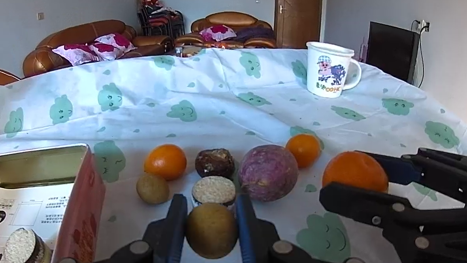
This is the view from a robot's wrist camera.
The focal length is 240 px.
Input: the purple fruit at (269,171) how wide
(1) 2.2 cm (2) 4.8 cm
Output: 2
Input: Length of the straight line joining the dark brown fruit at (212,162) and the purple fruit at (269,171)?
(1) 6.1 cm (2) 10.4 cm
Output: 1
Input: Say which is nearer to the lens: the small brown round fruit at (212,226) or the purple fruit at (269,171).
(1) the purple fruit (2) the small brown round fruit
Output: 2
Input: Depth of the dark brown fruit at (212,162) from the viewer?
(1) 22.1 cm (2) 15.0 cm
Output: 1
